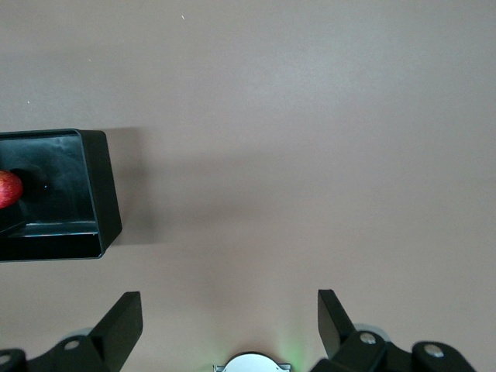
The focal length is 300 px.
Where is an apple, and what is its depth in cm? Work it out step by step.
Location: (11, 184)
Endpoints: (11, 172), (11, 204)
Span in pixels = 204 - 172 = 32 px
True span: about 6.6 cm
Depth = focal length * true span / span in pixels = 300 * 6.6 / 32 = 61.9 cm
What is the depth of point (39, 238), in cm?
65.4
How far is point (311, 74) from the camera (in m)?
0.560
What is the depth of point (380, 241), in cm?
63.3
